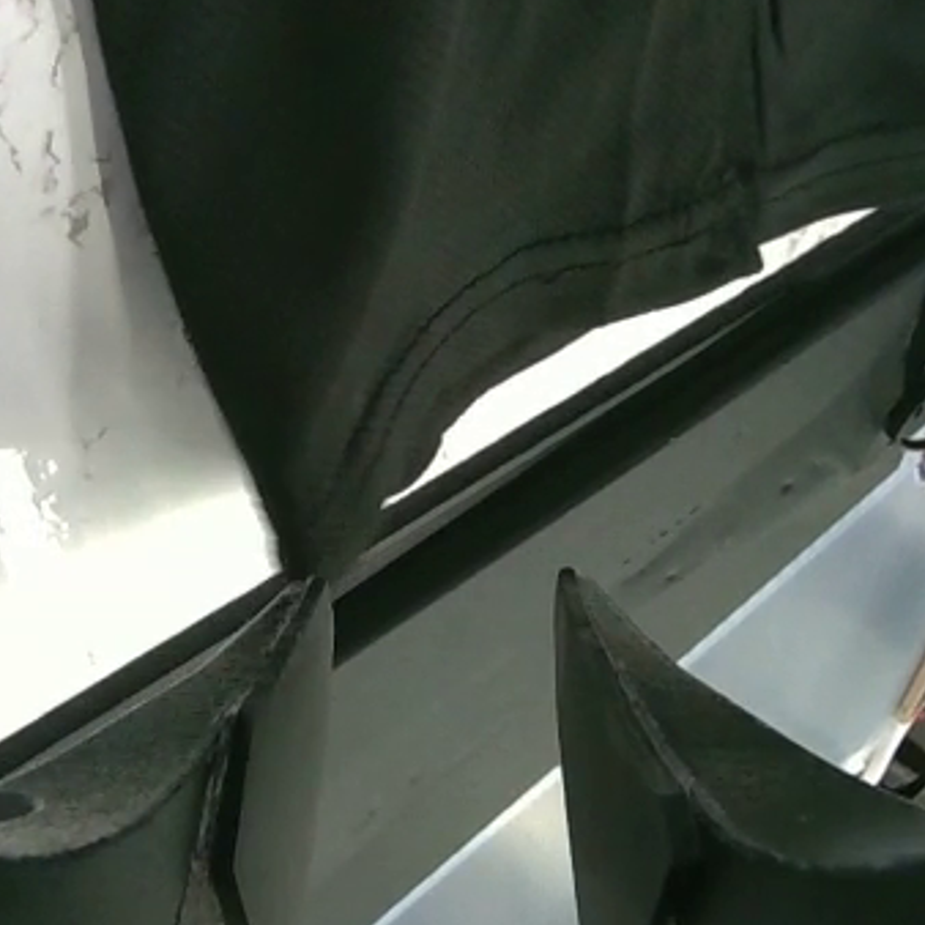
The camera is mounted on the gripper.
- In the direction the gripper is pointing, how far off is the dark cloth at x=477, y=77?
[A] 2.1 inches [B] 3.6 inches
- A
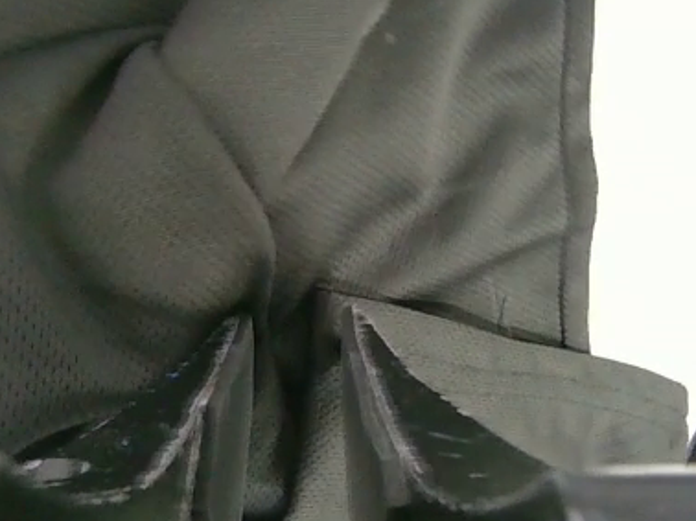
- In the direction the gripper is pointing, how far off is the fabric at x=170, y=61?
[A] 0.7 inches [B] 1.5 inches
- A
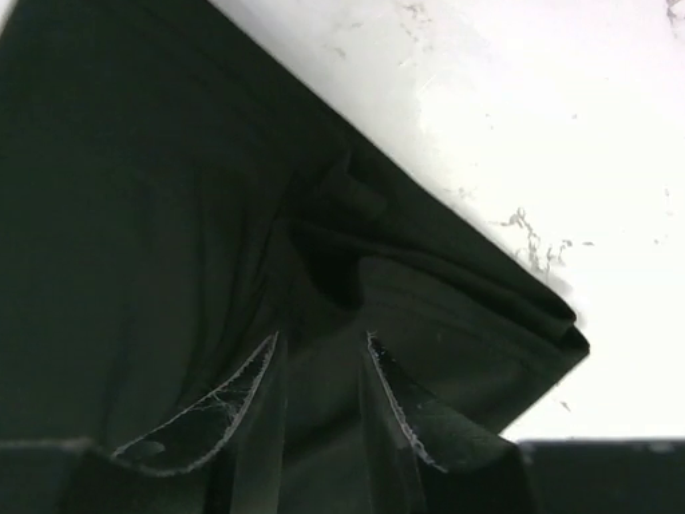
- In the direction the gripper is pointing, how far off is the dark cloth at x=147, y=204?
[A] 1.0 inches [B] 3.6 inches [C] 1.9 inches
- C
